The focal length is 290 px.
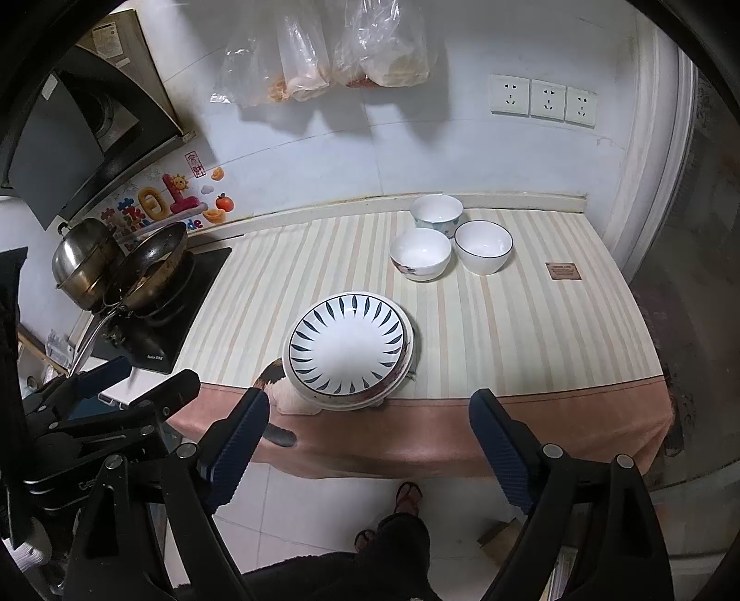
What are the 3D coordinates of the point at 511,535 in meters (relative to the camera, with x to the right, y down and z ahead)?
(0.451, 0.701, 0.631)

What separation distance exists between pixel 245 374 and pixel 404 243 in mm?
387

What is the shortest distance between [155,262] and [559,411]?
3.246 feet

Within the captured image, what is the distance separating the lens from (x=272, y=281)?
0.606m

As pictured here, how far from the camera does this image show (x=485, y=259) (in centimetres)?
45.9

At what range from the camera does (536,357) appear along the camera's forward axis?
393 mm

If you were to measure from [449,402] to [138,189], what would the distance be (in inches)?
40.08

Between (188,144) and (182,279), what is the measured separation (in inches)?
13.98

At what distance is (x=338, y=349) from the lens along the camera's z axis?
0.449 metres

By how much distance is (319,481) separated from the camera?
1.005 metres

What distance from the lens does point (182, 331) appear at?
22.38 inches

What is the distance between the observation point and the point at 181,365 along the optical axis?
51.3 centimetres

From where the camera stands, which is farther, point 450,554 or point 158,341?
point 450,554

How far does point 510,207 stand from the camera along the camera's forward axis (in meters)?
0.616

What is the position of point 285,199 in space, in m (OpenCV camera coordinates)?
(-0.222, -0.301, 0.683)

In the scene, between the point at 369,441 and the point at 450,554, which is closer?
the point at 369,441

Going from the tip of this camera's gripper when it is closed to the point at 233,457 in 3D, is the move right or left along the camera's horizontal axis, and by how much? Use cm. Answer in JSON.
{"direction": "left", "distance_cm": 4.7}

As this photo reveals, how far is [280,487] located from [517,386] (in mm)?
1064

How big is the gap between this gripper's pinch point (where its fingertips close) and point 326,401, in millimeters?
266

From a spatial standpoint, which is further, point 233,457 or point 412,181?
point 412,181

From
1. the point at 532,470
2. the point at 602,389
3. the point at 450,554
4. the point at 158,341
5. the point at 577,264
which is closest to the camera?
the point at 532,470

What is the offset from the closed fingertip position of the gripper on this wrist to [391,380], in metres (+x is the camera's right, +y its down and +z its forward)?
(0.028, 0.051, 0.253)

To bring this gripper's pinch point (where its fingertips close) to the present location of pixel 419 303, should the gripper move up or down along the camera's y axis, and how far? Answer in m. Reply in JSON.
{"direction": "up", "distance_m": 0.057}

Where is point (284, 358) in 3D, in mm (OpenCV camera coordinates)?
(-132, 67, 425)

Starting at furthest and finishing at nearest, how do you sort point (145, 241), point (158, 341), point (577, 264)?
point (145, 241), point (158, 341), point (577, 264)

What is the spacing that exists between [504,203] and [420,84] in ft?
1.137

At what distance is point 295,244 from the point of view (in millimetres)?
671
